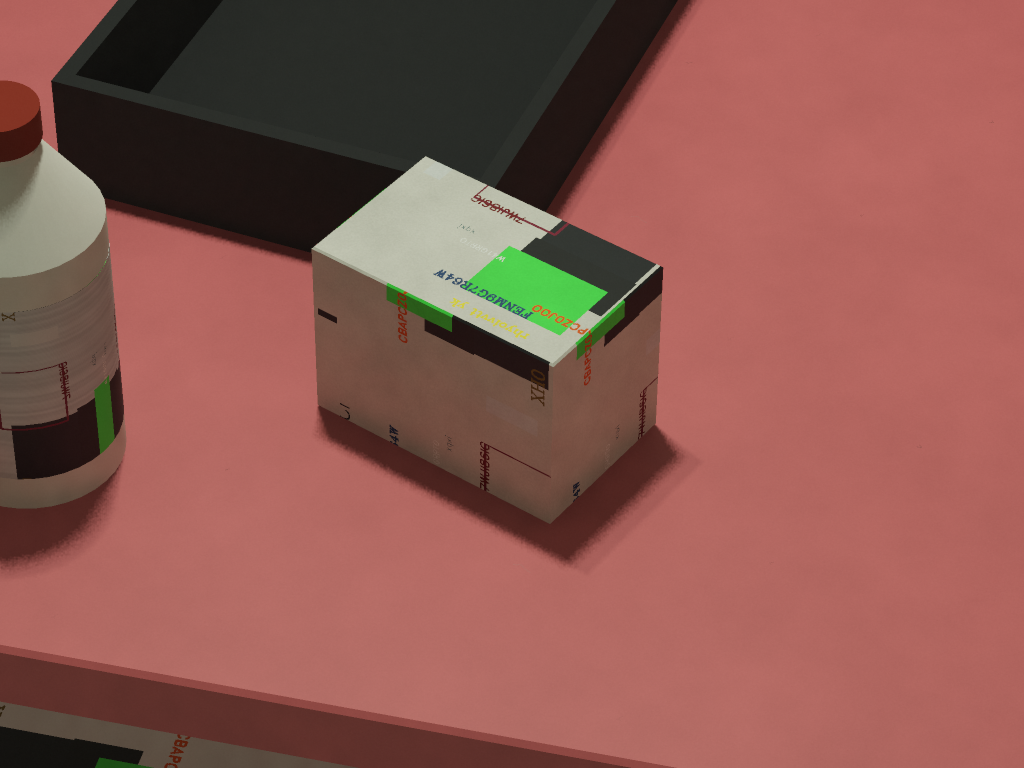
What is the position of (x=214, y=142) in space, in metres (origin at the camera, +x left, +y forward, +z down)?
(0.118, 1.394, -0.096)

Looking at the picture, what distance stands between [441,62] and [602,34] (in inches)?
3.53

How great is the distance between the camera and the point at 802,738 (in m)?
1.22

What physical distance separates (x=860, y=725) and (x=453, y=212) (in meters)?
0.25

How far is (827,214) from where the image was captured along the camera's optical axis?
1.43 m

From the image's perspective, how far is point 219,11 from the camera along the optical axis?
1530 millimetres

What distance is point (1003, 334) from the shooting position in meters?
1.38

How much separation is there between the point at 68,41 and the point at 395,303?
305mm

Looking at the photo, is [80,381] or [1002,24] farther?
[1002,24]

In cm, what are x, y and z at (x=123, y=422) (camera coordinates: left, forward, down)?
(14.6, 131.7, 1.4)

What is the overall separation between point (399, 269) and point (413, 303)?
17 mm

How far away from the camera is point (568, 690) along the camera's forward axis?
123.4 centimetres

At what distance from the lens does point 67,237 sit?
123.3 cm

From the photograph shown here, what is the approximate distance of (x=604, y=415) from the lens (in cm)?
129.6

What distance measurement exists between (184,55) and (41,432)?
0.28 m

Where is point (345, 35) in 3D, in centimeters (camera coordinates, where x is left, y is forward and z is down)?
(7.2, 151.7, -15.1)

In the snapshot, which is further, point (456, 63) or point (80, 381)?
point (456, 63)

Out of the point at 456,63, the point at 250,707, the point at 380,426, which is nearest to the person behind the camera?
the point at 250,707

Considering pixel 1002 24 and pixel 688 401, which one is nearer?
pixel 688 401

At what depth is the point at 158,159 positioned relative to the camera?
4.632ft

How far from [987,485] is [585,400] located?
0.16m

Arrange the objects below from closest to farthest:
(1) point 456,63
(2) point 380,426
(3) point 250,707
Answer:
(3) point 250,707, (2) point 380,426, (1) point 456,63

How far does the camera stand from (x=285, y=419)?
133.8cm
